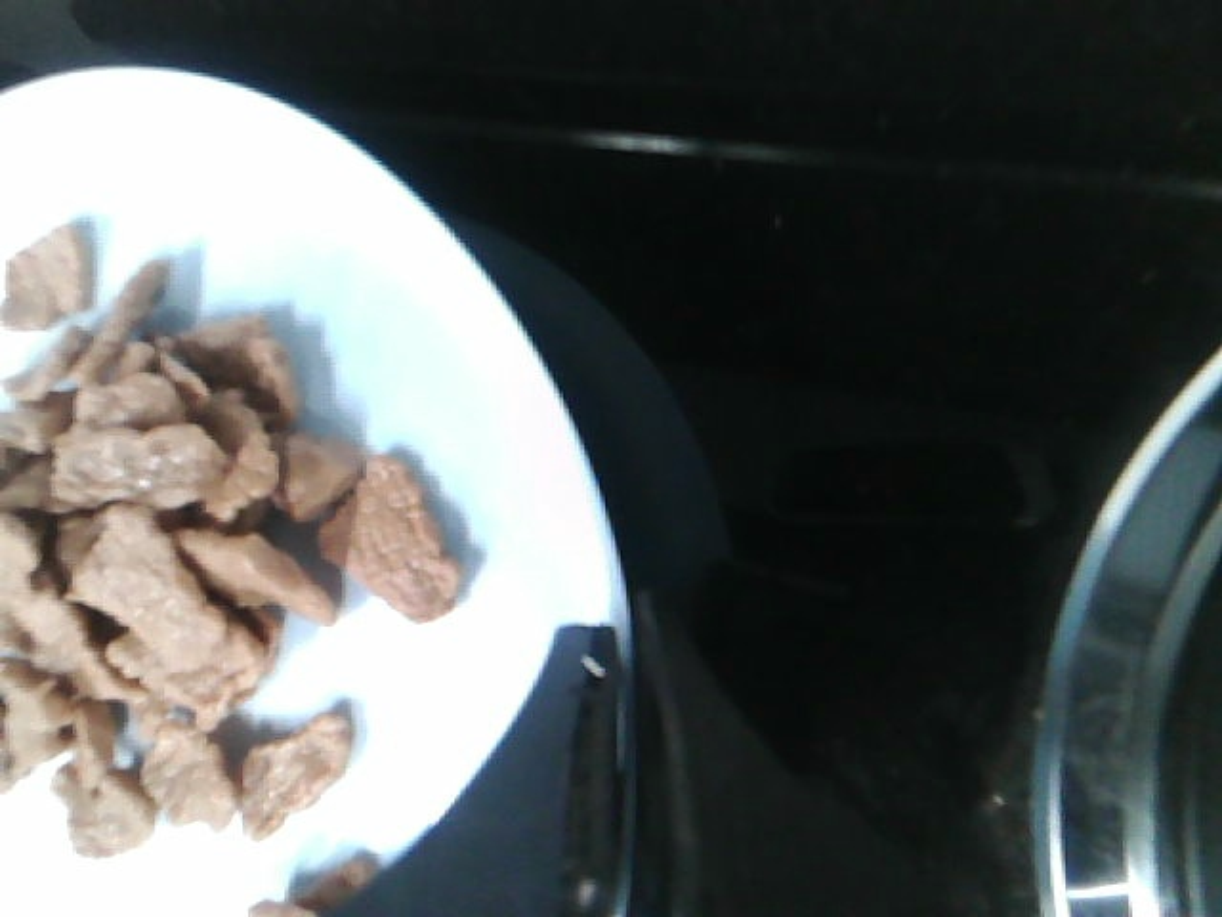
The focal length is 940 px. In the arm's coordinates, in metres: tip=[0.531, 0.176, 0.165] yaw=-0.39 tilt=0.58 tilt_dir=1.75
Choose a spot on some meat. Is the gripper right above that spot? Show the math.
Meat: pixel (384, 535)
Going straight down, the gripper lands at: (695, 663)
Error right in the picture ≈ -0.040 m
Error up in the picture ≈ 0.020 m
Picture right, in the arm's axes = (cos(yaw), sin(yaw)) = (cos(-0.39), sin(-0.39)) = (0.925, -0.380)
Picture up, in the arm's axes = (-sin(yaw), cos(yaw)) = (0.380, 0.925)
Move = error right · picture right + error up · picture up = -0.040 · (0.925, -0.380) + 0.020 · (0.380, 0.925) = (-0.029, 0.034) m
Target = tip + move = (0.531, 0.176) + (-0.029, 0.034) = (0.502, 0.210) m
Length of the move = √((-0.029)² + 0.034²) = 0.045 m
Lined up (within 0.02 m)? 0.045 ≥ 0.02, so no
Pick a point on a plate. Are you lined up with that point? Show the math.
Plate: pixel (277, 220)
Going straight down, the gripper lands at: (695, 663)
Error right in the picture ≈ -0.053 m
Error up in the picture ≈ 0.068 m
Picture right, in the arm's axes = (cos(yaw), sin(yaw)) = (cos(-0.39), sin(-0.39)) = (0.925, -0.380)
Picture up, in the arm's axes = (-sin(yaw), cos(yaw)) = (0.380, 0.925)
Move = error right · picture right + error up · picture up = -0.053 · (0.925, -0.380) + 0.068 · (0.380, 0.925) = (-0.023, 0.083) m
Target = tip + move = (0.531, 0.176) + (-0.023, 0.083) = (0.508, 0.259) m
Length of the move = √((-0.023)² + 0.083²) = 0.086 m
Lined up (within 0.02 m)? 0.086 ≥ 0.02, so no
